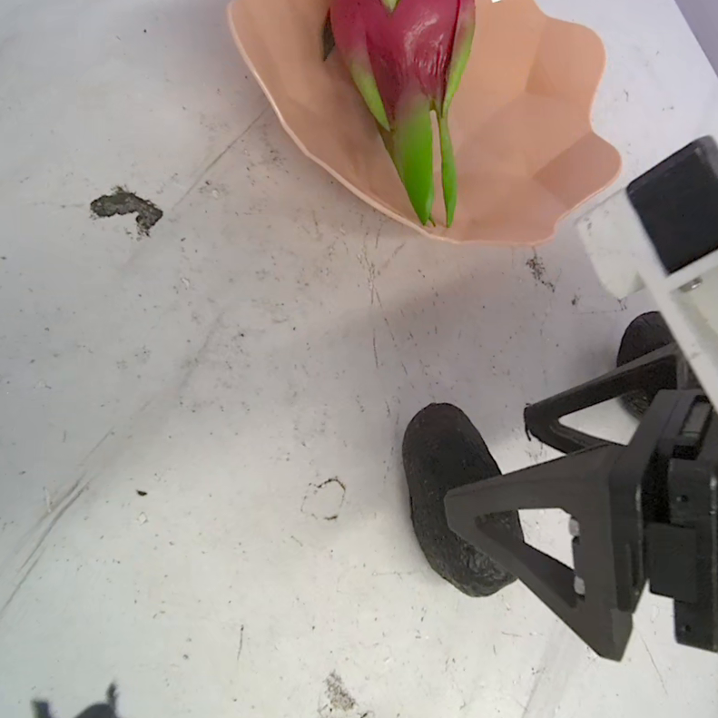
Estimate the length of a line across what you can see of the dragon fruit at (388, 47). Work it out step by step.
Real size ≈ 7.5 cm
Opposite edges: (332, 41), (468, 56)
Size in the image = sqrt((468 - 332)^2 + (56 - 41)^2) = 137 px
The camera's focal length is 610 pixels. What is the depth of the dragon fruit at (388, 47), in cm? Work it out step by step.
Depth = focal length * real size / size in the image = 610 * 7.5 / 137 = 33.4 cm
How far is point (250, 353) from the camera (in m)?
0.313
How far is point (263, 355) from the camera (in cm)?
31.6
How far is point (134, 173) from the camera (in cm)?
31.5
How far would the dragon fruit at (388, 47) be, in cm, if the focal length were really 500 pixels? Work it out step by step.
Depth = focal length * real size / size in the image = 500 * 7.5 / 137 = 27.4 cm
